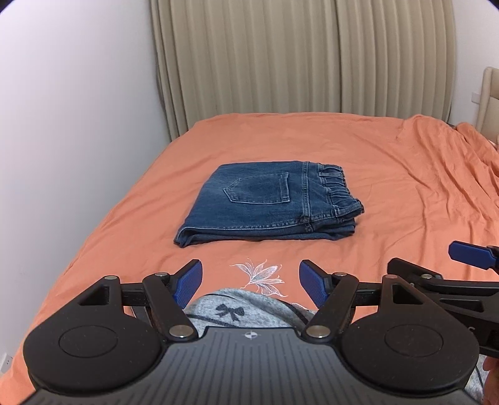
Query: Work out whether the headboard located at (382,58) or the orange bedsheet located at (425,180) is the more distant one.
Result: The headboard
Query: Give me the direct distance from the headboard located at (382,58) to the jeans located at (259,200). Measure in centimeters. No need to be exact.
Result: About 157 centimeters
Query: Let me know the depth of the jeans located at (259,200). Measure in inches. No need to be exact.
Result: About 21 inches
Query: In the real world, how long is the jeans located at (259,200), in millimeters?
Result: About 373 millimeters
